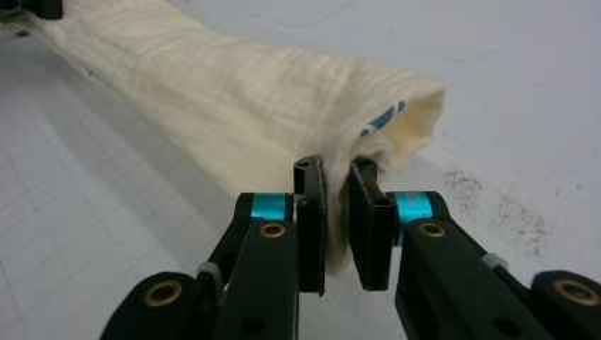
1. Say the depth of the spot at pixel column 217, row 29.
Roughly 11.1 inches.
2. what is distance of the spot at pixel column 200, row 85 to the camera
Roughly 5.6 inches.
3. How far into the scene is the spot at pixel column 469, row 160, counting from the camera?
Roughly 6.3 inches.
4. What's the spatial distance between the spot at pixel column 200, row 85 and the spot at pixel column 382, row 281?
Roughly 4.5 inches.
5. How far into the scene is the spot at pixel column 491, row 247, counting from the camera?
Roughly 5.2 inches.
